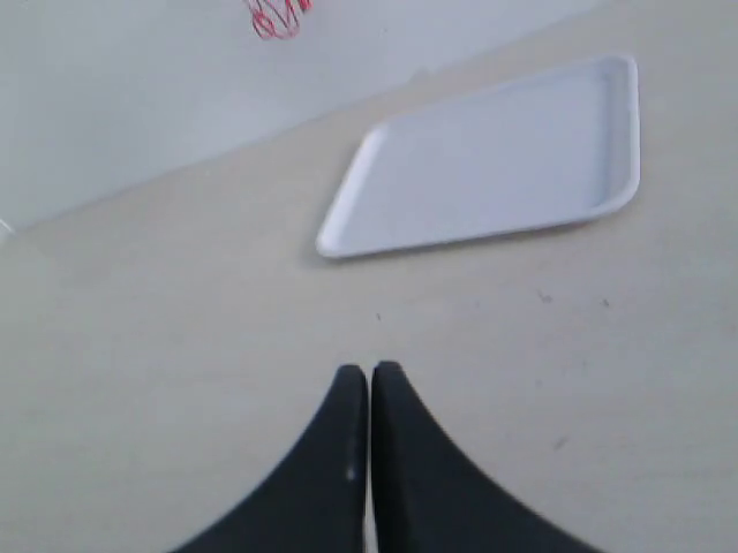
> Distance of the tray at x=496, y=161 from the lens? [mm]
479 millimeters or so.
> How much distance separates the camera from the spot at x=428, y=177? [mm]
Its depth is about 512 millimeters.
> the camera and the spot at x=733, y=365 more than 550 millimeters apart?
No
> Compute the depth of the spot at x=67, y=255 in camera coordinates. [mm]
I'd say 821 millimeters.
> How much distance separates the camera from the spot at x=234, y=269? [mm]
Looks like 565 millimeters.
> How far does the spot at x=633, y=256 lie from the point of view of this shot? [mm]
346 millimeters.
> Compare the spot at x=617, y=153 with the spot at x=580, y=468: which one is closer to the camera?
That's the spot at x=580, y=468.
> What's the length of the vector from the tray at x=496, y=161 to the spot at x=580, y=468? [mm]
Looks like 273 millimeters.
